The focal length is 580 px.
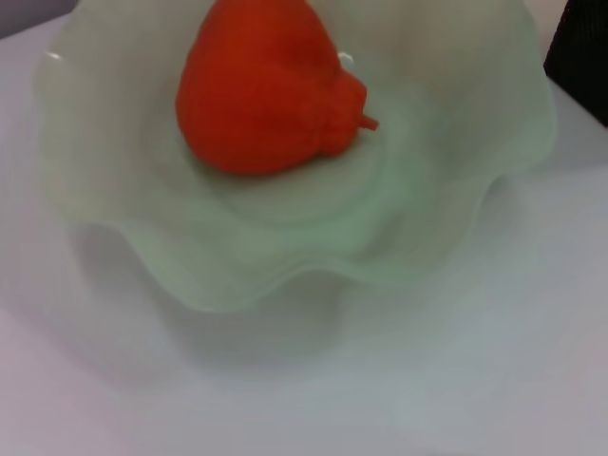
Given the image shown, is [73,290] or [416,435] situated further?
[73,290]

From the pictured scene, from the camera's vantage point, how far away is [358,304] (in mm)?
262

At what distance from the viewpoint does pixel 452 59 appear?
29.0 cm

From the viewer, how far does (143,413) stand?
0.795ft

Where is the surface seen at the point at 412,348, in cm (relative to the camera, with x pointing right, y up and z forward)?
(4.9, -5.1, 25.0)

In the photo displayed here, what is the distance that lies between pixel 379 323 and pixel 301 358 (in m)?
0.038

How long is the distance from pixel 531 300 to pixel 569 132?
0.335ft

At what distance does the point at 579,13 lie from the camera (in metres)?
0.284

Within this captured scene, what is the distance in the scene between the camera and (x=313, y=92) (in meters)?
0.266

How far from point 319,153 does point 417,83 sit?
0.067 metres

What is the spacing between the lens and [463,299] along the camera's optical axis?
26.0 cm

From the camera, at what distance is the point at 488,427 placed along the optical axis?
0.757 feet

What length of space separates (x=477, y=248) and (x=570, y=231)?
45mm

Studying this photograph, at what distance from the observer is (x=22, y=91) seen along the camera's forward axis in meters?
0.346

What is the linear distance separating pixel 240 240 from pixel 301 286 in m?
0.037

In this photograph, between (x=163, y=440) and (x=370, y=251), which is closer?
(x=163, y=440)

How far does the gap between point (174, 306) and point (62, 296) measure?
0.177 ft

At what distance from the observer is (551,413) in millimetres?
232

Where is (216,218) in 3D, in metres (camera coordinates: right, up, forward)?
(-0.040, 0.006, 0.283)

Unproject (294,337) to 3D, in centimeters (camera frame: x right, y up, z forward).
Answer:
(-0.1, -4.7, 25.5)
